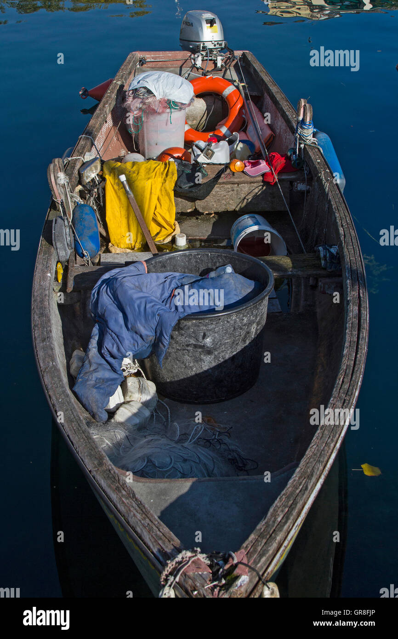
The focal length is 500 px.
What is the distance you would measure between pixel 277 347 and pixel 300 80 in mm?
10350

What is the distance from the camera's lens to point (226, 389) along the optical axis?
148 inches

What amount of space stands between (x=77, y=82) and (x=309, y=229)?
388 inches

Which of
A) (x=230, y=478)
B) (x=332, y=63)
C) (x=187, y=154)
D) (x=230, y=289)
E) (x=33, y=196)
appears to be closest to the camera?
(x=230, y=478)

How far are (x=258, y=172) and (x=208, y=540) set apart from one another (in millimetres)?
4391

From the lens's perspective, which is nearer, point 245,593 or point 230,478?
point 245,593

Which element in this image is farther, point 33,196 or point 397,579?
point 33,196

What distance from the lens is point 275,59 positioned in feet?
44.5

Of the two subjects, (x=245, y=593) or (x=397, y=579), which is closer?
(x=245, y=593)

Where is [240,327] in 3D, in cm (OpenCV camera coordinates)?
(29, 6, 344)

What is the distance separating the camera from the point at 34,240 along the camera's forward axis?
772 centimetres

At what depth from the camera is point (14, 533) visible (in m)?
4.17

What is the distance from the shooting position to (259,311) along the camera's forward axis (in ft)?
11.5

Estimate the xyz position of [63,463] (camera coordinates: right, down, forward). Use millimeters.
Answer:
(-1223, 1293, 4516)

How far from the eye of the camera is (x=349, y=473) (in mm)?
4426

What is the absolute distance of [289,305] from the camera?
520cm

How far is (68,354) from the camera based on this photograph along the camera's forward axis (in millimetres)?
4055

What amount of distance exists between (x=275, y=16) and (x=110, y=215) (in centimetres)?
1565

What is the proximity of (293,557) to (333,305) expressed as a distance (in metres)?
2.01

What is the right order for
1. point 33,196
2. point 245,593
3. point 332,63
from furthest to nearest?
point 332,63, point 33,196, point 245,593

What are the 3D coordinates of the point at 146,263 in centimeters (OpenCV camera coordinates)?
(-41, -44, 391)

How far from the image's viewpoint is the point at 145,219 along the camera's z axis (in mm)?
5227

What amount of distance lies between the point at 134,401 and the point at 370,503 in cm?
217
